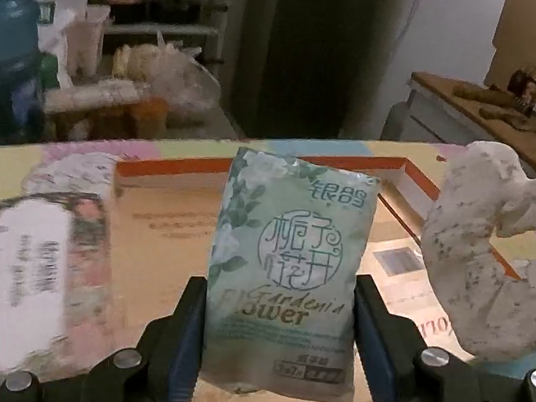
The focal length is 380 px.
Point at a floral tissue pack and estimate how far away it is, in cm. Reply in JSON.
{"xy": [294, 223], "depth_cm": 11.3}
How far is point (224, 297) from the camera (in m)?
0.106
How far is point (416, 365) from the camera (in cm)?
7.6
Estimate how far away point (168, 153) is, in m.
0.375
